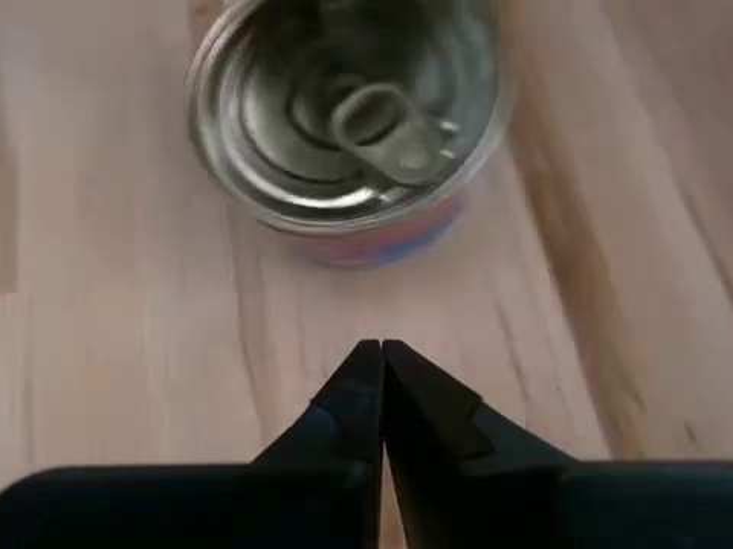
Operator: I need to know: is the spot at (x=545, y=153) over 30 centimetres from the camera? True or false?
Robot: False.
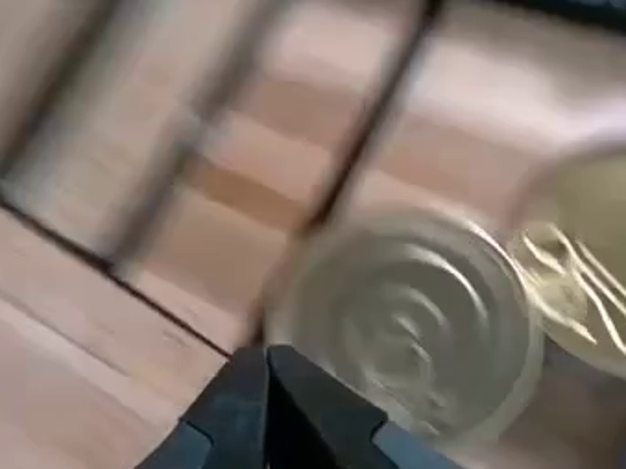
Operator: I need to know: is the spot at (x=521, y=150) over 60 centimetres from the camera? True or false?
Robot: False.
